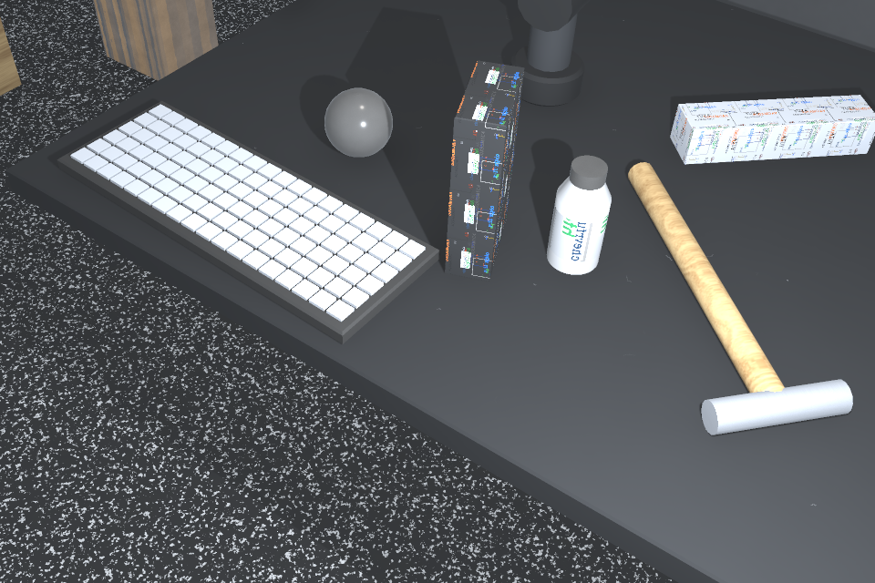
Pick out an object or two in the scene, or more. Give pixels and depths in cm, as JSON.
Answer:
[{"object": "hammer", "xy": [734, 332], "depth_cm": 75.5}, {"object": "ball", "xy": [358, 122], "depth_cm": 88.9}]

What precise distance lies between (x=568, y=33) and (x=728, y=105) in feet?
0.584

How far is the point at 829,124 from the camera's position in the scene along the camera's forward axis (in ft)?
3.078

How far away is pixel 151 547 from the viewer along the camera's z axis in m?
1.470

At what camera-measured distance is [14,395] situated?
5.467 feet

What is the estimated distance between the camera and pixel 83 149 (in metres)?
0.901

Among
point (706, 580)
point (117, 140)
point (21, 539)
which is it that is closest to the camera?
point (706, 580)

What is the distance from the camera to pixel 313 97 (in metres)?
1.009

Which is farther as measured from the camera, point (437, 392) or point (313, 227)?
point (313, 227)

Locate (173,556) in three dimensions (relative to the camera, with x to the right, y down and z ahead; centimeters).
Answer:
(-40.8, 40.9, 146.0)

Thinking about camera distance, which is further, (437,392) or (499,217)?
(499,217)

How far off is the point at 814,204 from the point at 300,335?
1.678ft

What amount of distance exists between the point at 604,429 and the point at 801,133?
421mm

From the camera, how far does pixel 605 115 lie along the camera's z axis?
3.299ft

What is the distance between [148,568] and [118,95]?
4.318 ft

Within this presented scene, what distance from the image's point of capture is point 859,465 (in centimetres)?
69.7

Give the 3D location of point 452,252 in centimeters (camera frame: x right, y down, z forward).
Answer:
(1.3, -3.3, 80.5)

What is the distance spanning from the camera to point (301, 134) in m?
0.961
